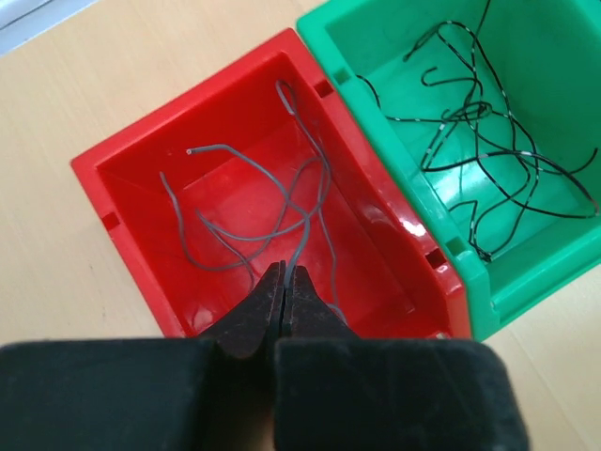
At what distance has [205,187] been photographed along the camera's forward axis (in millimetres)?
237

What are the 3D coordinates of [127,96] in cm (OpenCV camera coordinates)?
(-12.1, -9.3, 25.1)

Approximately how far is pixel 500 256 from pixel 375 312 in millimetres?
84

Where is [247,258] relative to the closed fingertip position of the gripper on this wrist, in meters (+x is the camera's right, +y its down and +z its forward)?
(-0.029, 0.001, 0.082)

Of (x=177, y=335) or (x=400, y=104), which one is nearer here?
(x=177, y=335)

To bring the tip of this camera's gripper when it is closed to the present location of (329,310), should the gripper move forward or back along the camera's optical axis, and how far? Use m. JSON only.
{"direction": "back", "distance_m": 0.054}

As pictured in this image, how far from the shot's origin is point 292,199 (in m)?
0.234

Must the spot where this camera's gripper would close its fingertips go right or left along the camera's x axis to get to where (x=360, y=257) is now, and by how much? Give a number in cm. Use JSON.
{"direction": "right", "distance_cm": 4.1}

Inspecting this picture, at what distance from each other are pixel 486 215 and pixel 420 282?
0.086 meters

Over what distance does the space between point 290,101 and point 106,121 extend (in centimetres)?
13.9

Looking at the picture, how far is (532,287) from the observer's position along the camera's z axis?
7.36 inches

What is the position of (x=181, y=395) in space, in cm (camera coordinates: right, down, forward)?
(-1.1, 1.4, 3.2)

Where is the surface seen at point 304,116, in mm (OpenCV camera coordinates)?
(1, -61, 196)

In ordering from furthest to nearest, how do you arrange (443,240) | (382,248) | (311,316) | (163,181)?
(382,248)
(163,181)
(443,240)
(311,316)

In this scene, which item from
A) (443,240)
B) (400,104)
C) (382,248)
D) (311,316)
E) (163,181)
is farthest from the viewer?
(400,104)

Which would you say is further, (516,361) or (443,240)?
(516,361)

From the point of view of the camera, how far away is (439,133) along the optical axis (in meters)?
0.234

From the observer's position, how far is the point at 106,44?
25.6 centimetres

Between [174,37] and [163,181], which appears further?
[174,37]

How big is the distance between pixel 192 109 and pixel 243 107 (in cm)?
3.0

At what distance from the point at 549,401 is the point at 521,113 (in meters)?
0.176

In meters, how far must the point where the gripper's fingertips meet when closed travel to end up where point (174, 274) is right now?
0.063

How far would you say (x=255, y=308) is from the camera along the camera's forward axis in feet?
0.315

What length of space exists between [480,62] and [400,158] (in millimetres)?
128

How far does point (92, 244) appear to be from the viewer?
241 millimetres

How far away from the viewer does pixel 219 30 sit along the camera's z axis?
9.96 inches

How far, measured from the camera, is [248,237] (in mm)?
233
